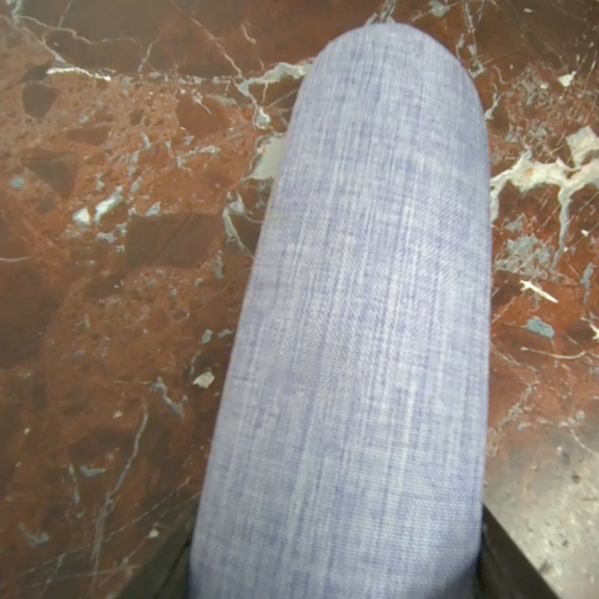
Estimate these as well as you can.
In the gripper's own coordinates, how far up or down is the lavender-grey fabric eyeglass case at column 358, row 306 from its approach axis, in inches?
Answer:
up 2.2
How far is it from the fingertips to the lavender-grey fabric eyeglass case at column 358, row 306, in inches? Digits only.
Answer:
2.2
